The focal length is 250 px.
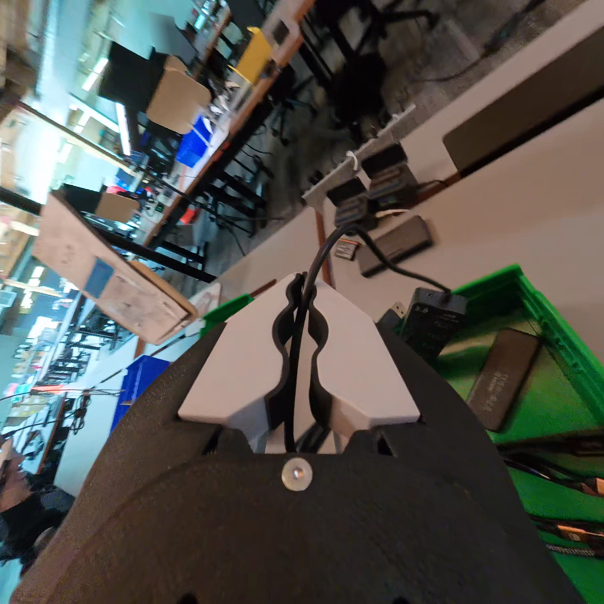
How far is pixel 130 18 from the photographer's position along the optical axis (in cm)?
402.4

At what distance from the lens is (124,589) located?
0.123 ft

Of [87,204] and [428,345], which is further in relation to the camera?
[87,204]

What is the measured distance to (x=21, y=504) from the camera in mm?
1467

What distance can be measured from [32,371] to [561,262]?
21.462ft

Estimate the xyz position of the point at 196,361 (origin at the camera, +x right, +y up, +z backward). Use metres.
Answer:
(-0.033, -0.019, -0.080)

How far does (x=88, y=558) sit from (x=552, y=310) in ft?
1.008

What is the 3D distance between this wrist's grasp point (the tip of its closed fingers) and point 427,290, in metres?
0.148

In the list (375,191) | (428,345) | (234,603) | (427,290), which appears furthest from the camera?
(375,191)

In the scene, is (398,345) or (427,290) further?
(427,290)

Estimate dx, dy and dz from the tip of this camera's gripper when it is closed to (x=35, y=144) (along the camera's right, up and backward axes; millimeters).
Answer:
(-4890, 2868, -4495)

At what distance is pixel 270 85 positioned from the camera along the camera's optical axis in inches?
50.59

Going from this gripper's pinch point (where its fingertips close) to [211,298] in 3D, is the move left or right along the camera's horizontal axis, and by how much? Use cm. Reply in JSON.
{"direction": "left", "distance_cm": 32.4}

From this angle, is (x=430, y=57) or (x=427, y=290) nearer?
(x=427, y=290)

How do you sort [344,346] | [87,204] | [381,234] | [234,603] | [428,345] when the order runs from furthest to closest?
[87,204]
[381,234]
[428,345]
[344,346]
[234,603]

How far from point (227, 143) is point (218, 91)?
387 mm

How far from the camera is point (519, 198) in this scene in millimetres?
351

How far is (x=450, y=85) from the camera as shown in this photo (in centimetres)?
139.0

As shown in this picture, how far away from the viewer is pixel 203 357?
0.267 feet

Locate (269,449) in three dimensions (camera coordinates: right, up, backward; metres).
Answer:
(-0.067, -0.302, -0.520)

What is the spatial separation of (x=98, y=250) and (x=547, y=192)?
92.1 cm

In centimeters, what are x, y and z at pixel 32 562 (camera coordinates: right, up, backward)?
(-125.2, -121.0, -117.9)

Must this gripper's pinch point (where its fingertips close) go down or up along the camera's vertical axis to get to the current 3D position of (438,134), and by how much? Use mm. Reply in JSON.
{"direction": "up", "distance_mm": 298}

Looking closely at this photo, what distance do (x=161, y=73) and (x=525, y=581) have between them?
5.979 ft

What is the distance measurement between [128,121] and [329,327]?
77.58 inches

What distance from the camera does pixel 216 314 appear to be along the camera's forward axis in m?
0.662

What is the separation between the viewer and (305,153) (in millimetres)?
2204
